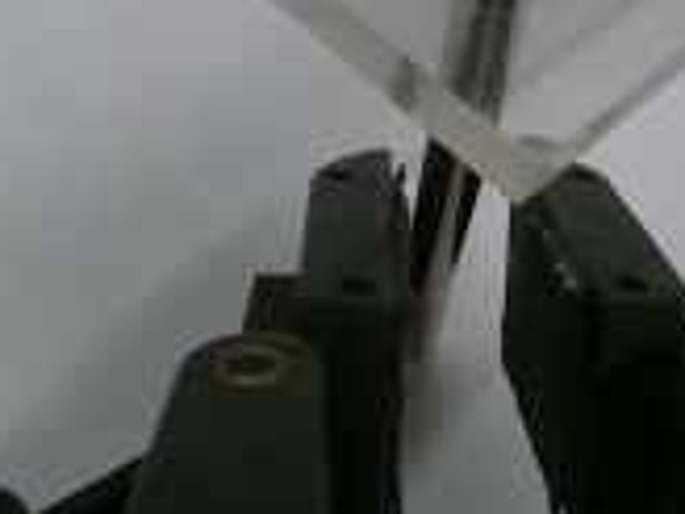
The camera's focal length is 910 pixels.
[request] How far from the camera would you say point <419, 2> is in inches? Number only.
[reply] 6.2
[request] Where along the depth axis is point <390, 135>, counting from the camera in inches? Number only.
[reply] 5.2
[request] Can you tell how far point <678, 336> is from the camera in inches? Number only.
[reply] 3.0
